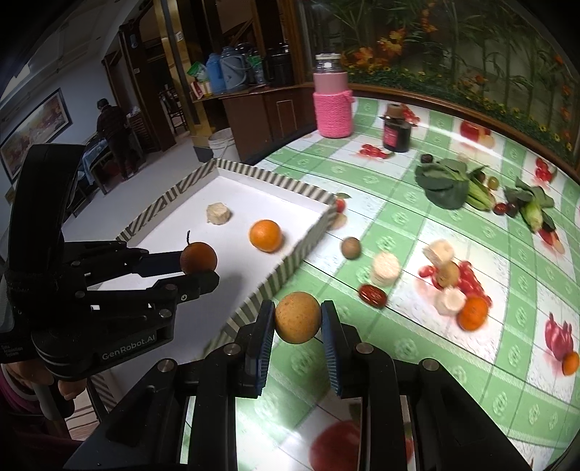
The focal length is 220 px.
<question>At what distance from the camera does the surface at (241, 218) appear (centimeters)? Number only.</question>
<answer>28.0</answer>
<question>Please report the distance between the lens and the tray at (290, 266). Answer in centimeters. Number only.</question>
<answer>21.1</answer>
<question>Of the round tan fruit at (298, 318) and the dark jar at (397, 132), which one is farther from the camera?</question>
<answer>dark jar</answer>
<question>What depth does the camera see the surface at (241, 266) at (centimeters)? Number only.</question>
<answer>23.3</answer>
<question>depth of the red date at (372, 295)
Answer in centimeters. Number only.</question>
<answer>18.2</answer>
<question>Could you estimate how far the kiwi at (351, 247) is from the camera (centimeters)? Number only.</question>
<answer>21.6</answer>
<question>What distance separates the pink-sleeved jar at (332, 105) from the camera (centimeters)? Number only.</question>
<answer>36.4</answer>
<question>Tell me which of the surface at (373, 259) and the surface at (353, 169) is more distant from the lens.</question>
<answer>surface at (353, 169)</answer>
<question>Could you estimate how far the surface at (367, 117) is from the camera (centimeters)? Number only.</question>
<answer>47.5</answer>
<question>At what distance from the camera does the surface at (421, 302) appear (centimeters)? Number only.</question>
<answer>18.4</answer>
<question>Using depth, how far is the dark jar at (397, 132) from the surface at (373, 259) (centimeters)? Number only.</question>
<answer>27.2</answer>
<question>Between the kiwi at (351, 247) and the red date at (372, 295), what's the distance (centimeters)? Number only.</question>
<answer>5.5</answer>
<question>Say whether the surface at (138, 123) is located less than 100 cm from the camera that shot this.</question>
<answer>Nope.</answer>
